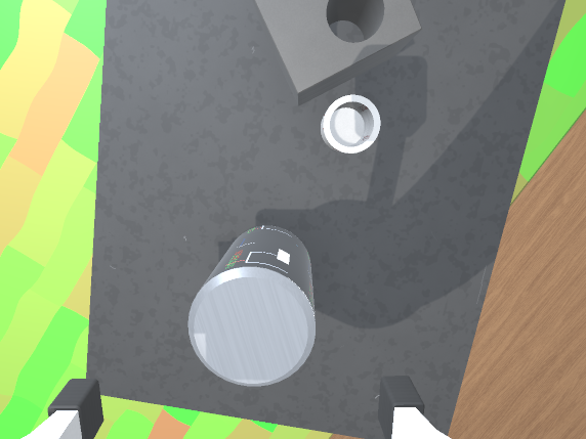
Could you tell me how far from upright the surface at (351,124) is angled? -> About 90°.
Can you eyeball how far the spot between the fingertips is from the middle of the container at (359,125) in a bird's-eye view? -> About 10.4cm.
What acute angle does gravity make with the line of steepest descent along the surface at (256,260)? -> About 0°.
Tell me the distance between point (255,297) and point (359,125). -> About 15.6cm.
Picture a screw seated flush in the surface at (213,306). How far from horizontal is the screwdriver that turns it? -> About 90°.
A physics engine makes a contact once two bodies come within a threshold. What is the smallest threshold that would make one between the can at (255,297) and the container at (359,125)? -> About 6.8cm.
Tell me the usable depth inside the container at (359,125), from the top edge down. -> About 3.9cm.
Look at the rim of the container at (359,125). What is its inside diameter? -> About 2.7cm.
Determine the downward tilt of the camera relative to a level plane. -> About 80°.
